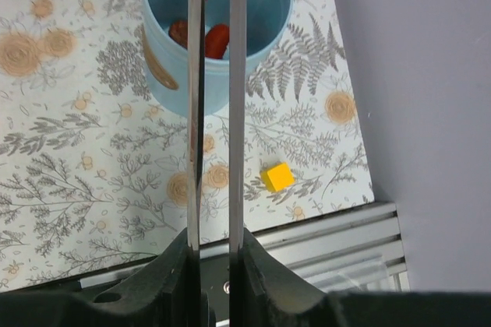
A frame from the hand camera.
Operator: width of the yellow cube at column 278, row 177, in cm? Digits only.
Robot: 3.2
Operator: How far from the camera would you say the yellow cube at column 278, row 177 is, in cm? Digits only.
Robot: 37.1
